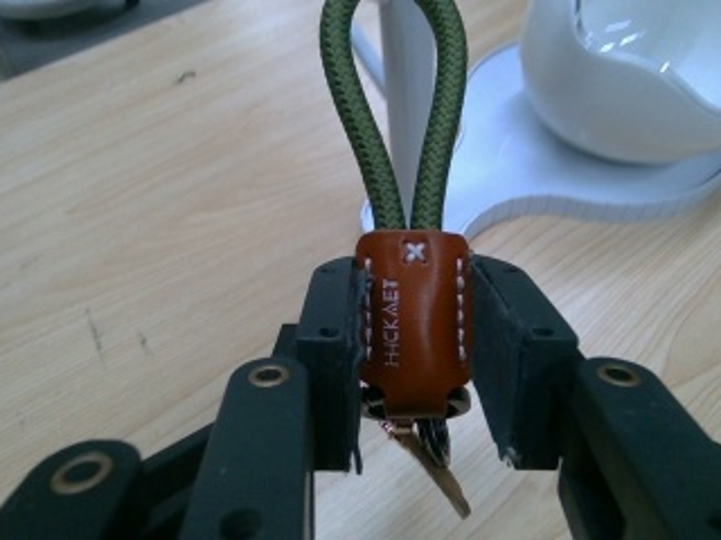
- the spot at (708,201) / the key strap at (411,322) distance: 26cm
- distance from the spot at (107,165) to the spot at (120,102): 7cm
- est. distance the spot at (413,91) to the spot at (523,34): 11cm
